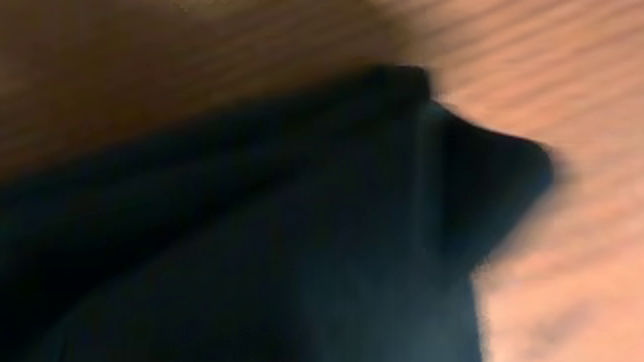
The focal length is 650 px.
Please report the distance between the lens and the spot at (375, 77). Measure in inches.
6.5 inches
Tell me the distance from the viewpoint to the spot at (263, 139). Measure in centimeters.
15.7 centimeters
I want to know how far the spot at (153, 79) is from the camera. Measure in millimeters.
150 millimeters
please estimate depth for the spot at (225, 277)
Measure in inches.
6.3 inches
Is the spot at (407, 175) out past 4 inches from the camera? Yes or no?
yes
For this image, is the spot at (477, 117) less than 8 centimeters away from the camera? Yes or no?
no
